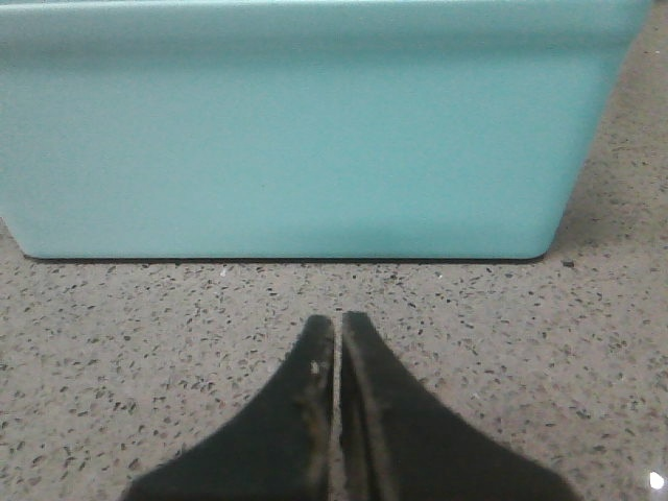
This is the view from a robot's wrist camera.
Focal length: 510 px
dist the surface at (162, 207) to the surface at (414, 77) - 104 millimeters
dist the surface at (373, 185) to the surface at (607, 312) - 97 millimeters
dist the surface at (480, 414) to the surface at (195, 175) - 124 millimeters
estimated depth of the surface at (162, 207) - 195 millimeters
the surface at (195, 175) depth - 186 millimeters
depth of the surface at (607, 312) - 189 millimeters
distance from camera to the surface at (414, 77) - 161 millimeters
